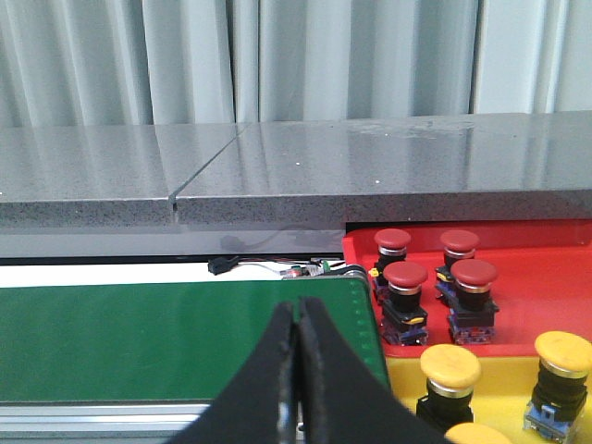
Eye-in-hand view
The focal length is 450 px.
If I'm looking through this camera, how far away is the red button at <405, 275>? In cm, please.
39.9 cm
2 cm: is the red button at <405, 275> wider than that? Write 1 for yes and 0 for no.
1
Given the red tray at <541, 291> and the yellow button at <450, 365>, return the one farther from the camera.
the red tray
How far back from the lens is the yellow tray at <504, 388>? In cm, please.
36.3 cm
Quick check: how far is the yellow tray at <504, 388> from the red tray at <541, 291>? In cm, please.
17.4 cm
